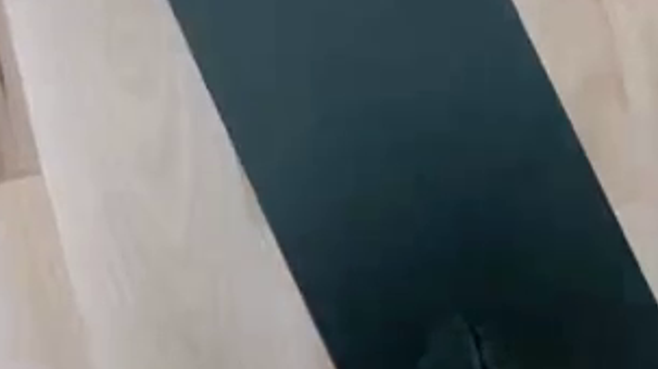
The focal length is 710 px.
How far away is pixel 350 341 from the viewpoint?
10.9 centimetres

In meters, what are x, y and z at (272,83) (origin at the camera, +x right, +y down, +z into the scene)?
(-0.009, -0.016, 0.118)

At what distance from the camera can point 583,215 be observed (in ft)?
0.345

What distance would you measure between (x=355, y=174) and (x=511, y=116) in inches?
1.04

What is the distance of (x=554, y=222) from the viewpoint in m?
0.105

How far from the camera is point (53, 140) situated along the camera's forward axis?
0.149 meters

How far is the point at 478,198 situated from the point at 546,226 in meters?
0.011

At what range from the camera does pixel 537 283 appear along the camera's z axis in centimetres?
10.4

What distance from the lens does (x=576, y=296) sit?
103 millimetres

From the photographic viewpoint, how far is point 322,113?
0.116 m

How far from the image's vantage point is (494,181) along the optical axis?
10.8 centimetres

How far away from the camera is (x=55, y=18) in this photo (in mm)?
152

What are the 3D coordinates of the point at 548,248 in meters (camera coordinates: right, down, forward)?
(0.034, 0.010, 0.105)

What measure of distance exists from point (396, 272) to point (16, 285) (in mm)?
82

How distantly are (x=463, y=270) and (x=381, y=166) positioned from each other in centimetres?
2.1

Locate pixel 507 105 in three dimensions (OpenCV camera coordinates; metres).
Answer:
(0.028, -0.013, 0.111)
